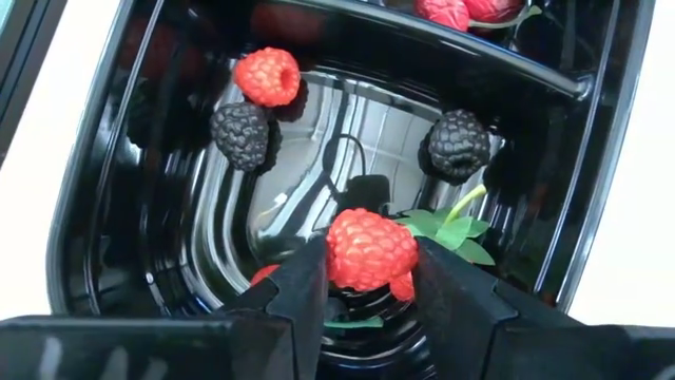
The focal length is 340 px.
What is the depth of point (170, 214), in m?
0.14
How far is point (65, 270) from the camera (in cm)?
10.2
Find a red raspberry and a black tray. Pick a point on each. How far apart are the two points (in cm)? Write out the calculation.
Red raspberry: pixel (368, 250), depth ≈ 9.2 cm
Black tray: pixel (95, 211), depth ≈ 11.0 cm
Difference in the image plane ≈ 8.8 cm
Depth difference = 11.0 - 9.2 = 1.8 cm
Straight-line distance = √(difference in the image plane² + depth difference²) = √(8.8² + 1.8²) = 9.0 cm
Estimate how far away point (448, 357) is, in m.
0.08
